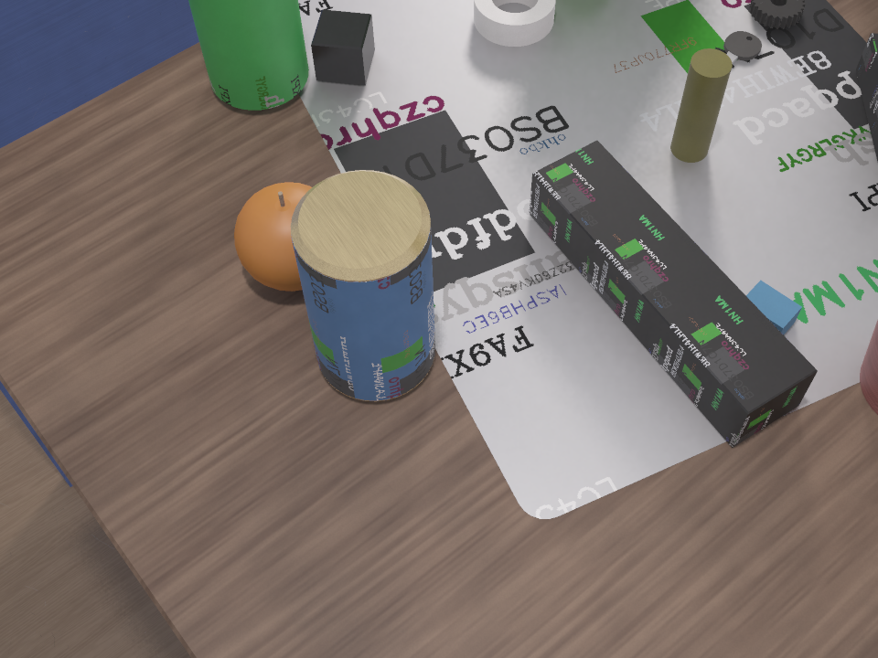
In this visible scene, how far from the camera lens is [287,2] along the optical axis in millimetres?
661

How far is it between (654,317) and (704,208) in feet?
0.376

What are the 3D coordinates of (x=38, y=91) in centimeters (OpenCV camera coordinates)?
(-39.0, -23.1, 107.3)

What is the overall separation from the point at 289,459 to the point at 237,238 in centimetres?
12.7

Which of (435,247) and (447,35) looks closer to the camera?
(435,247)

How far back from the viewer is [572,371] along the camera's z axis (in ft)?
2.003

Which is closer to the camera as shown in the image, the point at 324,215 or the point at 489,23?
the point at 324,215

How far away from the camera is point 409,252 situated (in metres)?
0.507

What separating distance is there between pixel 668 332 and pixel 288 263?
0.208 m

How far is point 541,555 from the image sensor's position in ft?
1.817

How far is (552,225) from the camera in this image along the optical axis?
647mm

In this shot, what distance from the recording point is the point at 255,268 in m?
0.610

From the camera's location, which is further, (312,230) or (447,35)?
(447,35)

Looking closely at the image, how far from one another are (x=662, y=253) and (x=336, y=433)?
0.667 feet

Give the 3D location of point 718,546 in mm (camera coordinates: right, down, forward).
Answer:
(141, 110, 555)

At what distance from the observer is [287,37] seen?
678 mm

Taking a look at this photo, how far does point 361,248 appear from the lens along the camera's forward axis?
0.507 metres
